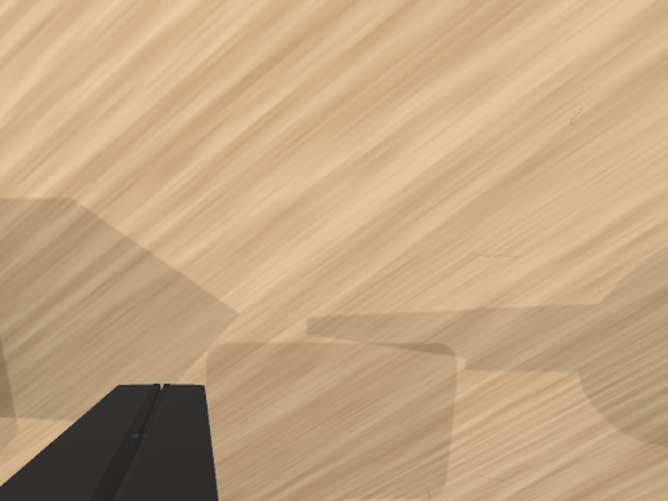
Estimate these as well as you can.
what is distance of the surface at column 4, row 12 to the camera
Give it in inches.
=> Approx. 4.4 in.
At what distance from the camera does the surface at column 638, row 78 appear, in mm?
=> Approx. 120 mm.
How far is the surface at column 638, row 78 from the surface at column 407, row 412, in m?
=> Approx. 0.106 m.
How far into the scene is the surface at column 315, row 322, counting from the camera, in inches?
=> Approx. 5.8 in.
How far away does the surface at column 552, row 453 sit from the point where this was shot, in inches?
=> Approx. 6.7 in.
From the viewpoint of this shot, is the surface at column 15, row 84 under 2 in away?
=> No.
